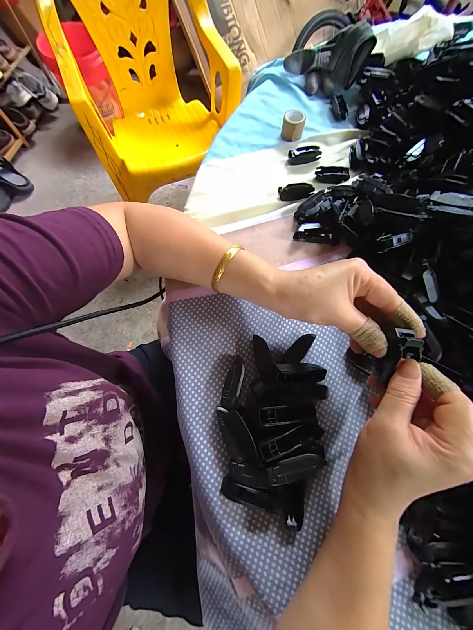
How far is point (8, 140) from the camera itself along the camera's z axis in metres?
1.39

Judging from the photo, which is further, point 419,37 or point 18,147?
point 18,147

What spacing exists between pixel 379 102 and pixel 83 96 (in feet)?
2.84

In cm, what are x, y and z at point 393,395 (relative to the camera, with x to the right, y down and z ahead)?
(11.9, 6.0, 17.3)

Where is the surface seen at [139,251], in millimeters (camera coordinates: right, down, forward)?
(-111, -73, 262)

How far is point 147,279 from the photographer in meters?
1.15

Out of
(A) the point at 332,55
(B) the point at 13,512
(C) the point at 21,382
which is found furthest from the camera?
(A) the point at 332,55

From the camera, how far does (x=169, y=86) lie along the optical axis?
100.6 centimetres

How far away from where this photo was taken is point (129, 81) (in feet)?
3.15

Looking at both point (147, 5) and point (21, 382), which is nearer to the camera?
point (21, 382)

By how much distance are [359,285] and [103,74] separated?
182.6cm

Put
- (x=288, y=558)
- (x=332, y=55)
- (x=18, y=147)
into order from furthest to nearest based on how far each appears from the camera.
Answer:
(x=18, y=147) → (x=332, y=55) → (x=288, y=558)

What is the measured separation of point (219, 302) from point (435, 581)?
331 millimetres

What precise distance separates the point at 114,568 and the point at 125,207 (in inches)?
13.43

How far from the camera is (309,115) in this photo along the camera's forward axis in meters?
0.38

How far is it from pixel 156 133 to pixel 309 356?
1235 mm

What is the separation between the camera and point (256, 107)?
38.8 centimetres

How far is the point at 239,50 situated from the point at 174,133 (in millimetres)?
936

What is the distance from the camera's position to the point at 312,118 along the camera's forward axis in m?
0.38

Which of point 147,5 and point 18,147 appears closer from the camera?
point 147,5

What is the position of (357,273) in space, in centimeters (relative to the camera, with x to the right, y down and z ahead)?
(9.9, -3.4, 18.8)

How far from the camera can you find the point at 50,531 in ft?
0.55

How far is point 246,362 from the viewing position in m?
0.26
